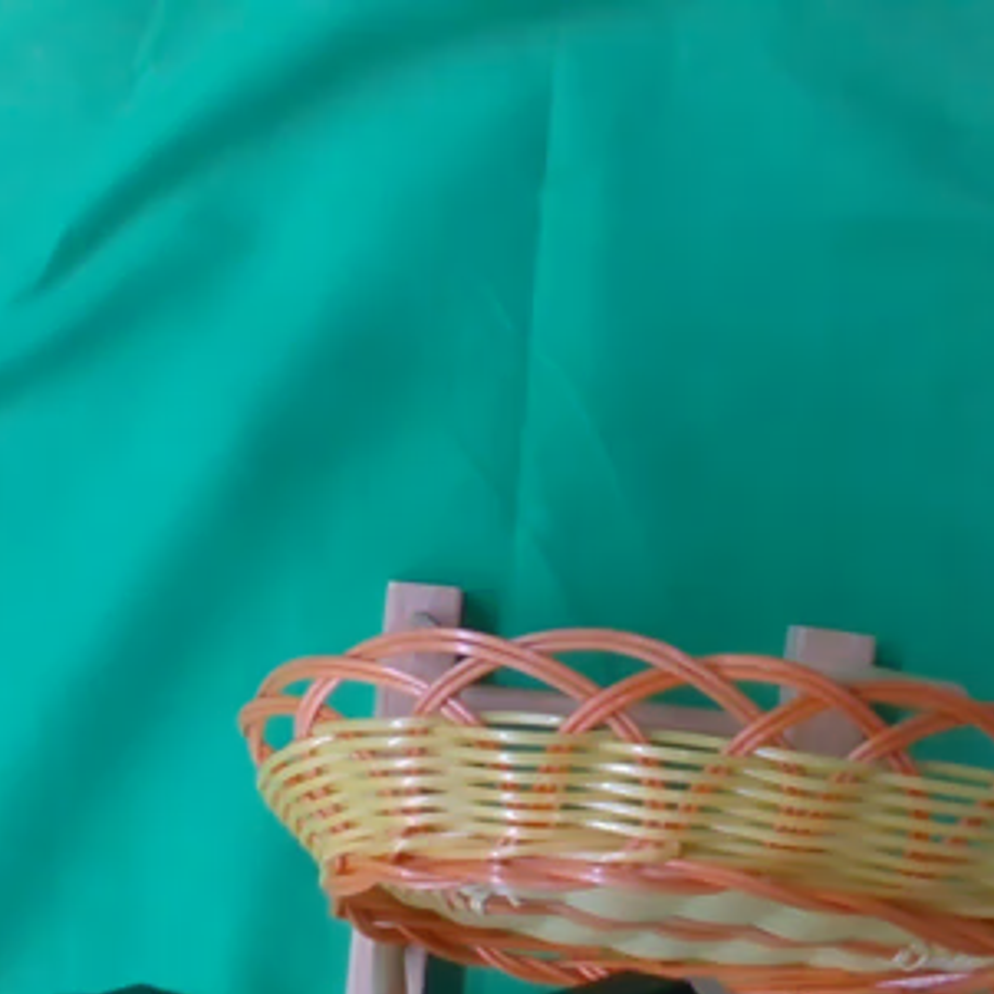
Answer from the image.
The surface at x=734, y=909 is 12.7 centimeters above the tabletop.
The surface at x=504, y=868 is 12.7 centimeters above the tabletop.
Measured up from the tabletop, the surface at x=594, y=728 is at 13.4 centimeters.
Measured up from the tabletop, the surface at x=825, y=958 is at 11.8 centimeters.
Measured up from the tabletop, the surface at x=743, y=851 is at 13.7 centimeters.
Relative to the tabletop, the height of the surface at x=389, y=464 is 0.0 centimeters.
